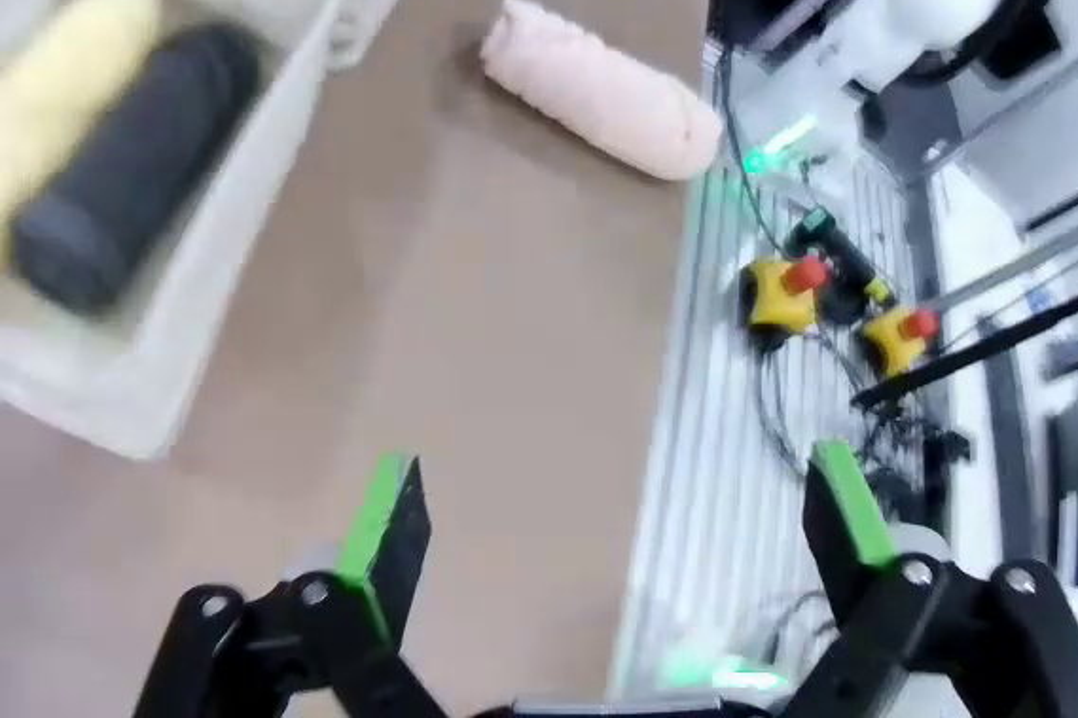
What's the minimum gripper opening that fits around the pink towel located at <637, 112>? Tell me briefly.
The real-world width of the pink towel located at <637, 112> is close to 7.6 centimetres.

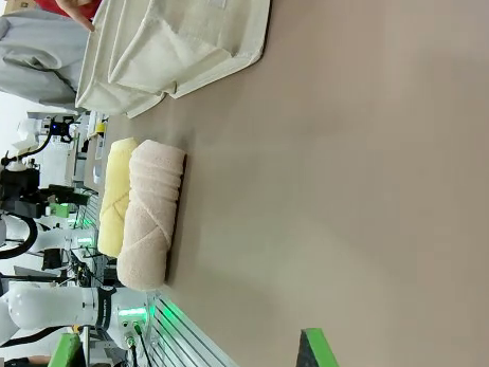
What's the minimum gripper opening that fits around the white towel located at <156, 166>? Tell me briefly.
The real-world width of the white towel located at <156, 166> is close to 6.9 centimetres.

